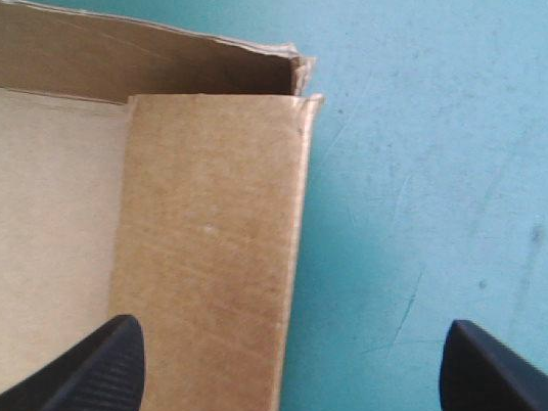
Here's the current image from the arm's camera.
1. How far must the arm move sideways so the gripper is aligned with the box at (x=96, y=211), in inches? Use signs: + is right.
-4.0
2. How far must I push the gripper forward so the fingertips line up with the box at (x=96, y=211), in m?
0.149
